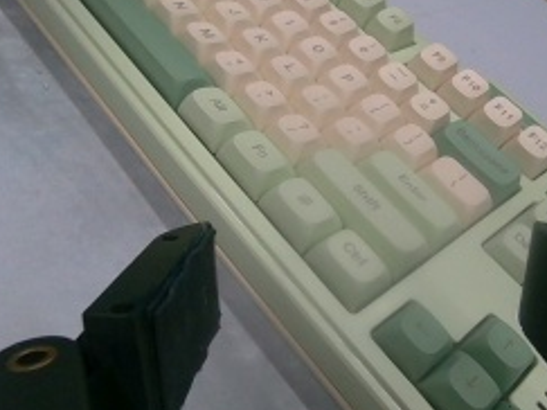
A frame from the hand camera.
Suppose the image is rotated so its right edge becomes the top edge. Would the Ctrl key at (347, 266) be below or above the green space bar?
above
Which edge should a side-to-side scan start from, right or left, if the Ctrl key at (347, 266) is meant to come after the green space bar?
left
